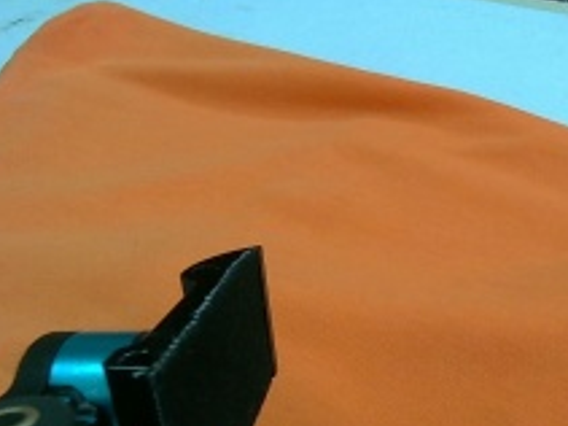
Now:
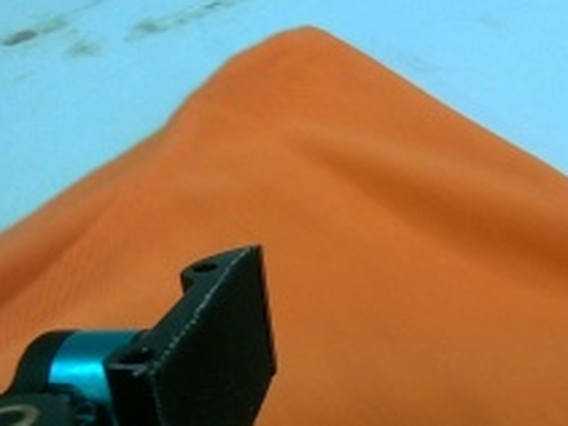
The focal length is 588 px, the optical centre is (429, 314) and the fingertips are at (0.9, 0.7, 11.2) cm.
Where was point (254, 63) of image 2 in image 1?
[64, 24]
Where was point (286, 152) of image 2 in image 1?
[116, 79]
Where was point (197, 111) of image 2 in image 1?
[22, 60]
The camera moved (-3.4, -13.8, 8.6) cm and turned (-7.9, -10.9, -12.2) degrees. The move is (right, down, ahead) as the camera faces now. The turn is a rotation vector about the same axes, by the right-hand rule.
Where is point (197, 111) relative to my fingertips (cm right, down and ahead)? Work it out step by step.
Match in image 1: (22, 60)
Lens distortion: small
With the camera's turn undone = (22, 60) rotated by (7.9, 10.9, 12.2) degrees = (212, -81)
Shift in y = -81 - 111 = -192 px
Pixels from centre = -81 - 314 = -395 px
Depth = (focal length × move down - pixels from centre × move ahead) / shift = (588 × (-13.8) - (-395) × 8.6) / (-192) = (-8114.4 - (-3397)) / (-192) = -4717.4 / (-192) = 24.6 cm
Right of the camera = (x - centre x) × depth / focal length = (197 - 429) × 24.6 / 588 = -9.7 cm
Down from the camera = (y - centre y) × depth / focal length = (111 - 314) × 24.6 / 588 = -8.5 cm
Offset = (right, down, depth) - fingertips = (-9.7, -8.5, 24.6) - (0.9, 0.7, 11.2) = (-10.6, -9.2, 13.4) cm
Between the fingers? no
